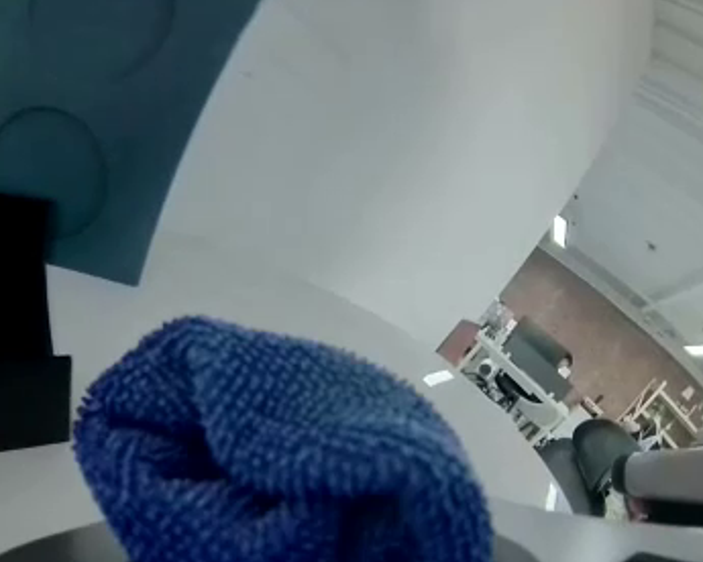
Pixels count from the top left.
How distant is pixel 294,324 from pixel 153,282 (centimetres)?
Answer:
12.9 centimetres
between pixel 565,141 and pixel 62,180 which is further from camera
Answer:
pixel 565,141
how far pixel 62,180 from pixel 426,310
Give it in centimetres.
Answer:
89.7 centimetres
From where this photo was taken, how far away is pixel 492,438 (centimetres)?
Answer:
32.1 centimetres
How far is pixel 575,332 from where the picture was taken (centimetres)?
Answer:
409.3 centimetres
